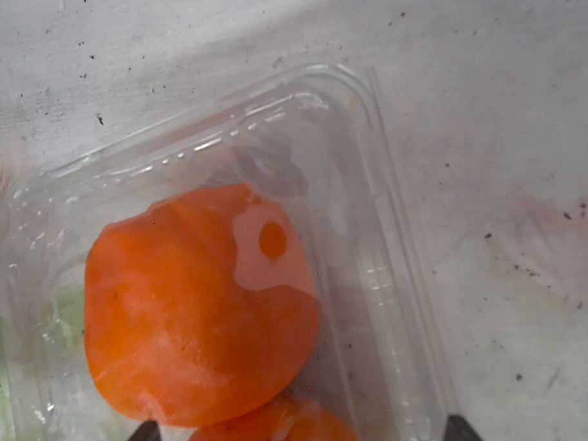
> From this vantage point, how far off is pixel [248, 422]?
14.0 cm.
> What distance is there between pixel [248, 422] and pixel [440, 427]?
7.2 cm.
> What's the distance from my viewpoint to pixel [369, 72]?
16.9 cm.
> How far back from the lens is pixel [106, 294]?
13.7 cm.
